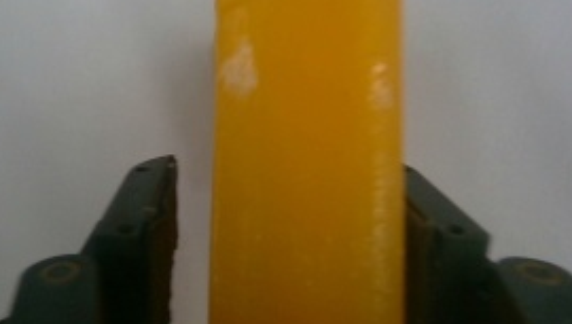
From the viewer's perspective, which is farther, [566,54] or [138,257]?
[566,54]

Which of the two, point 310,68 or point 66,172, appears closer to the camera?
point 310,68

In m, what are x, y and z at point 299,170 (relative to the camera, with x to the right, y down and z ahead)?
(0.002, 0.001, 0.065)

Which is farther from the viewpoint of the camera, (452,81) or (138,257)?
(452,81)

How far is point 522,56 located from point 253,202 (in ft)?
0.380

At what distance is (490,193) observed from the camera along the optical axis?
138 mm

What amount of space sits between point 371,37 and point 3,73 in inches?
4.27

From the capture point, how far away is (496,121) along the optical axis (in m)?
0.140

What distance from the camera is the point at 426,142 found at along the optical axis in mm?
137

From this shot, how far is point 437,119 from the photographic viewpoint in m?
0.138

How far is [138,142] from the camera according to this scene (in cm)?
12.7

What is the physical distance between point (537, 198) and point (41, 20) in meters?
0.151

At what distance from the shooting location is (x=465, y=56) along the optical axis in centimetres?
14.0

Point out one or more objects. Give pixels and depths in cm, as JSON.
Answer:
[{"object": "orange block", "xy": [306, 176], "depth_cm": 6.5}]

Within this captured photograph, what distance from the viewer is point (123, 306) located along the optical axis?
7.1 cm

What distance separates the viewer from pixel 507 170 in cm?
13.9

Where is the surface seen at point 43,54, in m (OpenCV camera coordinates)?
(-0.070, -0.031, 0.125)
